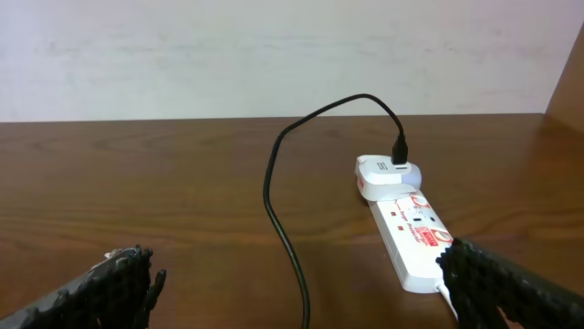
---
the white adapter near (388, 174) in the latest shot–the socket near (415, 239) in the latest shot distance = 3.0in
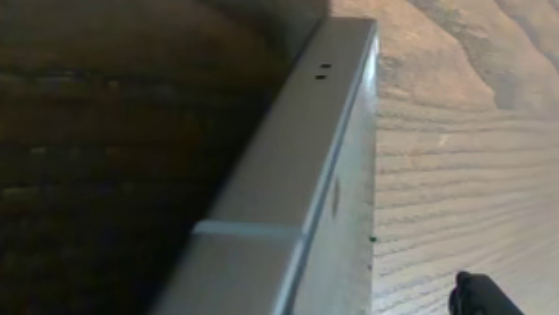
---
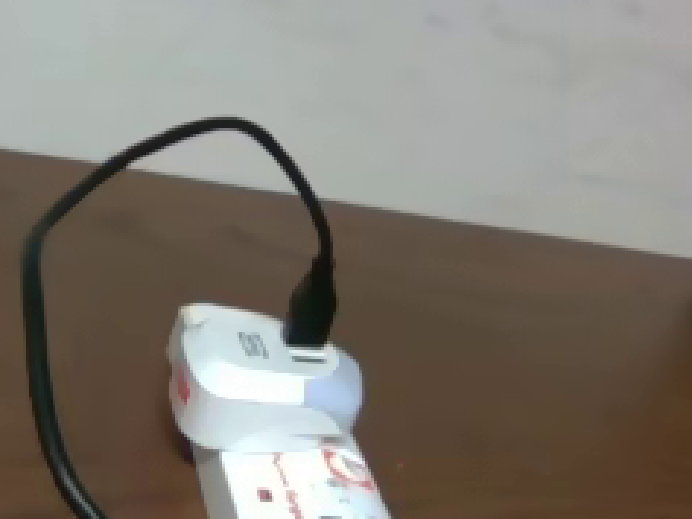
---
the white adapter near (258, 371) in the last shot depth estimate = 13.8in
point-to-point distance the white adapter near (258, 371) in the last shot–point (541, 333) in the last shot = 10.2in
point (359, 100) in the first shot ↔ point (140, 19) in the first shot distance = 17.3in
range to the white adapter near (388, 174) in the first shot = 13.1in
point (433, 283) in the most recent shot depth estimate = 23.2in
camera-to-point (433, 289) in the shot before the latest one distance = 6.3in
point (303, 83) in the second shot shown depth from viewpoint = 3.1in
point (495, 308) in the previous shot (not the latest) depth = 3.2in
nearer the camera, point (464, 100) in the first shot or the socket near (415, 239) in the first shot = the socket near (415, 239) in the first shot
